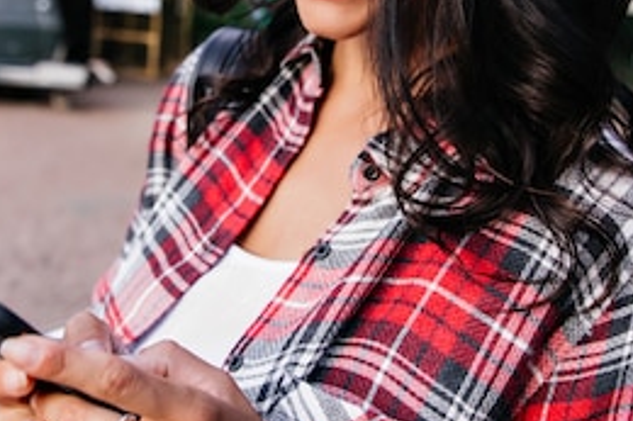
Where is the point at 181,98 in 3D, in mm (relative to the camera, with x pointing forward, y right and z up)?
(1549, -206, 171)

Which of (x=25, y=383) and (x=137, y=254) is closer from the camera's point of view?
(x=25, y=383)

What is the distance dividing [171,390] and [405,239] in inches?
15.7

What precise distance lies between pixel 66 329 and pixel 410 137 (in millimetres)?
406

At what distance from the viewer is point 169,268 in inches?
51.5

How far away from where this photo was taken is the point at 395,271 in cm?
109

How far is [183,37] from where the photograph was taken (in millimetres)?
14969

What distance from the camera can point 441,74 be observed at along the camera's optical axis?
1.09 m

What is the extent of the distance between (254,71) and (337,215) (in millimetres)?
340

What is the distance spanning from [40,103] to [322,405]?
11.2 m

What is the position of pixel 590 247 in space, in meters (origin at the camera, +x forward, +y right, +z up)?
(1.04, 0.27, -0.03)

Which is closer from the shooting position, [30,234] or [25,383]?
[25,383]

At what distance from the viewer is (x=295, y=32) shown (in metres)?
1.50

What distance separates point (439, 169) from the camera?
1081 mm

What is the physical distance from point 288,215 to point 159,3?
13081mm

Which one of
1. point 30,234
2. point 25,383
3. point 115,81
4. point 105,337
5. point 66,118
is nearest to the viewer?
point 25,383

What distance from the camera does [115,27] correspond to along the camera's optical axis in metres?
15.1

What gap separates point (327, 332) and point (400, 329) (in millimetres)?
74

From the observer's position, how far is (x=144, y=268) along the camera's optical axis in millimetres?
1345

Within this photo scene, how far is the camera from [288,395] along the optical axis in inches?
41.3

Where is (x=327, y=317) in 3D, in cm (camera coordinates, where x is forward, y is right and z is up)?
(107, 1, -11)

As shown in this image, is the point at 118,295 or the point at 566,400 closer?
the point at 566,400

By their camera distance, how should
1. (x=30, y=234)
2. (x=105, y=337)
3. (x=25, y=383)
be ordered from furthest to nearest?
1. (x=30, y=234)
2. (x=105, y=337)
3. (x=25, y=383)
